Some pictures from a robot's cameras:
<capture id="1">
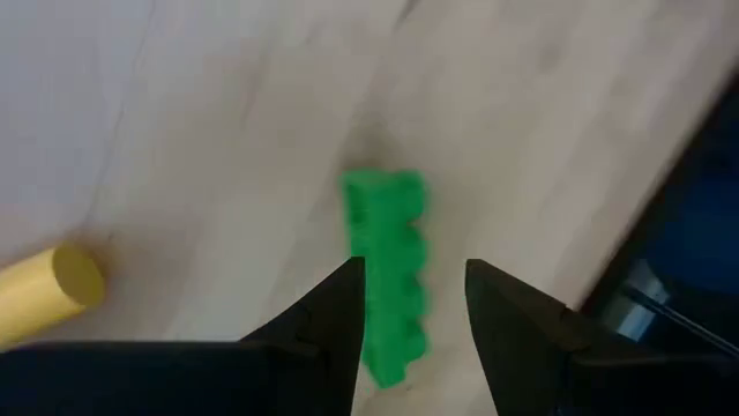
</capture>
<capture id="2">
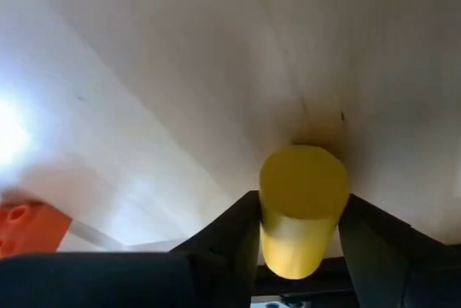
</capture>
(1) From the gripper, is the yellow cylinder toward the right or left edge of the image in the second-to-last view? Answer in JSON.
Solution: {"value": "left"}
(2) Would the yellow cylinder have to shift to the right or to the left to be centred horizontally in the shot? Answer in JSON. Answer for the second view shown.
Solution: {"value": "left"}
